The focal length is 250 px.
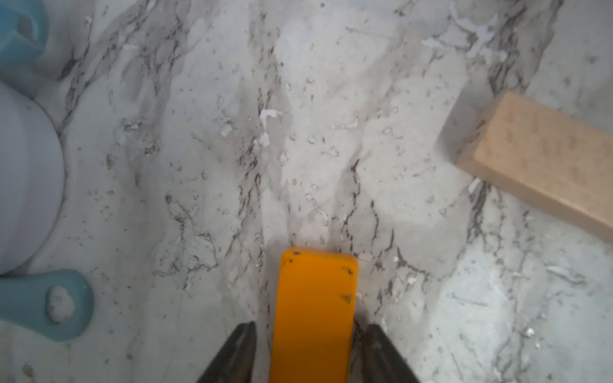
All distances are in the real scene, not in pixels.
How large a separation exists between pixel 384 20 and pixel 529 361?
137 millimetres

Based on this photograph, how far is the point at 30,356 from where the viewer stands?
11.9cm

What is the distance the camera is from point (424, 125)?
101 millimetres

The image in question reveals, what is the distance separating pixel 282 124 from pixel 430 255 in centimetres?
8.0

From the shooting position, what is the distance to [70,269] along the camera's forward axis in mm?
119

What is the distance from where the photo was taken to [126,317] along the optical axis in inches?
4.51

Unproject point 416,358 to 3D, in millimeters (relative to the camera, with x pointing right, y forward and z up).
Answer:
(43, 97, -61)

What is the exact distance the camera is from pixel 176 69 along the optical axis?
118mm

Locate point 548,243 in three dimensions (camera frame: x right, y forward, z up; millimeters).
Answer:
(91, 93, -18)

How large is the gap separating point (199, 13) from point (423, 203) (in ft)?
0.43

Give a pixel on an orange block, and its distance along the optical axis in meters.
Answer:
(314,312), 0.078 meters

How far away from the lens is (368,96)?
0.10 meters

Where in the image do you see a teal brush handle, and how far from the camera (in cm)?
(45, 300), 11.8 cm

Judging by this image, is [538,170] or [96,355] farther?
[96,355]

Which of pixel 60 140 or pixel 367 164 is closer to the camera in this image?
pixel 367 164

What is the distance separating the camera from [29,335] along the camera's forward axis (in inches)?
4.73

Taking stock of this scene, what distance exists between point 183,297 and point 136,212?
0.04m

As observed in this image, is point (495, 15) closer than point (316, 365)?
No

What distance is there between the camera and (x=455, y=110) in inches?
3.94
